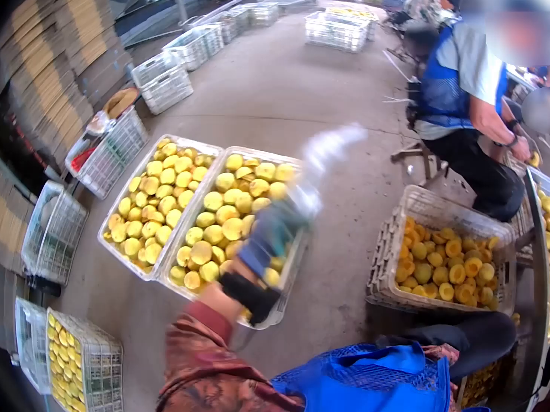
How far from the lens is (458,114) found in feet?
1.878

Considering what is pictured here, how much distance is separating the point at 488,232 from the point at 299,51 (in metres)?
1.986

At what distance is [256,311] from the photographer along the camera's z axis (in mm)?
320

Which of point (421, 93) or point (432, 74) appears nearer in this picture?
point (432, 74)

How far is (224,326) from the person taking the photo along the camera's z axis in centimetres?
28.7

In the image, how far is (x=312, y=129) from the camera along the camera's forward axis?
111.9cm

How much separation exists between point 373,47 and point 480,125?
1845 mm

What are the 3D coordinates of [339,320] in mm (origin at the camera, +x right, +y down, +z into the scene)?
(214, 406, 717)

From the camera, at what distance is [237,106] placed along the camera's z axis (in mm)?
1314

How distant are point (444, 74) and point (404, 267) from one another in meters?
0.673

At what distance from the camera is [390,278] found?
52.4 cm

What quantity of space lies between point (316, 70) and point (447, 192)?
49.57 inches

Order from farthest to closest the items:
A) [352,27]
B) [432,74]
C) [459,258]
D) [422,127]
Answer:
[352,27] > [422,127] > [459,258] > [432,74]

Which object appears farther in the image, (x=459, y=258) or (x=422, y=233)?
(x=422, y=233)

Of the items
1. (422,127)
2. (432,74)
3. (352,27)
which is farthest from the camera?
(352,27)

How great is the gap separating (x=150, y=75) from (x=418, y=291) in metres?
2.540

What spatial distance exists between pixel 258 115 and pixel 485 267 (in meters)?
1.308

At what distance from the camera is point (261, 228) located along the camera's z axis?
0.352m

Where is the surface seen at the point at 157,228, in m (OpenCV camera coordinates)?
(-0.395, 0.074, 0.696)

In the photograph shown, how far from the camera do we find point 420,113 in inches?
27.37

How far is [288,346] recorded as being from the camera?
2.231 ft

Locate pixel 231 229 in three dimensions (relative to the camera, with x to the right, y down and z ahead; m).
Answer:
(-0.124, 0.068, 0.654)

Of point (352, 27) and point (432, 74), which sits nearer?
point (432, 74)
